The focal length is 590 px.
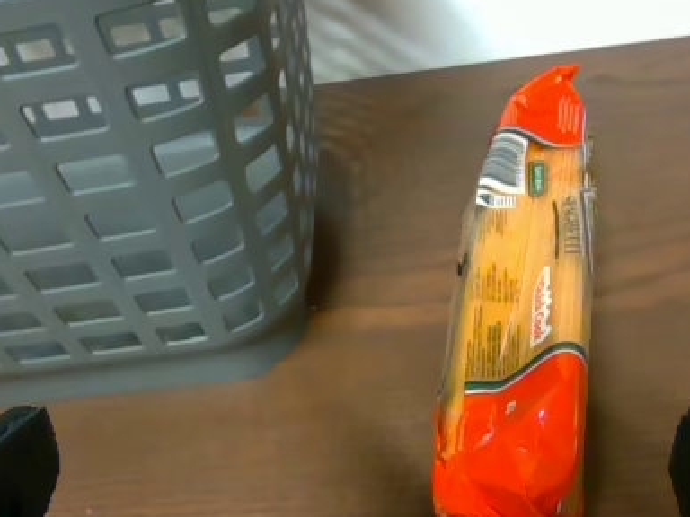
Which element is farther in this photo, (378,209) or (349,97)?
(349,97)

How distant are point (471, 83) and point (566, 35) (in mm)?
111

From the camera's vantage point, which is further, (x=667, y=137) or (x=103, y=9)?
(x=667, y=137)

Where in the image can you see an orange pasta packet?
(527, 336)

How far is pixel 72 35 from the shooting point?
0.559 ft

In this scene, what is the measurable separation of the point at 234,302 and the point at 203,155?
70 millimetres

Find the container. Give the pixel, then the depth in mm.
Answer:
[49, 157], 198 mm

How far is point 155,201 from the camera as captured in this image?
21.5 centimetres

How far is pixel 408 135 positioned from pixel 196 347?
0.281 m

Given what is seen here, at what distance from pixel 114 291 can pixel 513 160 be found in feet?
0.736

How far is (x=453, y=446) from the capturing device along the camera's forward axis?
0.678ft

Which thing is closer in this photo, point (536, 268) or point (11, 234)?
point (11, 234)

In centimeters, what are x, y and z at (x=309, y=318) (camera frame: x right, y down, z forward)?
(-2.0, 3.4, 33.7)

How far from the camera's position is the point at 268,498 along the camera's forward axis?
0.257 m

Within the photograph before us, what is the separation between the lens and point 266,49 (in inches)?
8.45

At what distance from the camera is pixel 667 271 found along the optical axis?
31.6 centimetres

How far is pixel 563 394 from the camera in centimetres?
19.2

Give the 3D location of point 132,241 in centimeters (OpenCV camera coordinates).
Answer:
(-8.1, -0.7, 22.6)

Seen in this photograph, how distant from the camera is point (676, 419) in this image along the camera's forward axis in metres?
0.249
